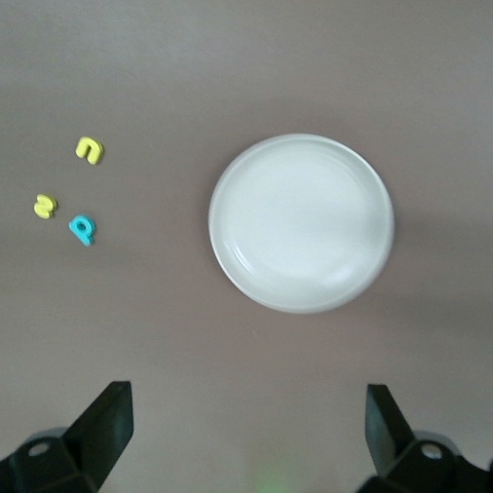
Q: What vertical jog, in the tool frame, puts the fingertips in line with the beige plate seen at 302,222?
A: Up 2.2 in
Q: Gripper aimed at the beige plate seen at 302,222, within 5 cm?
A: No
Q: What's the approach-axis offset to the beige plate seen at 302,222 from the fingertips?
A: 11.6 in
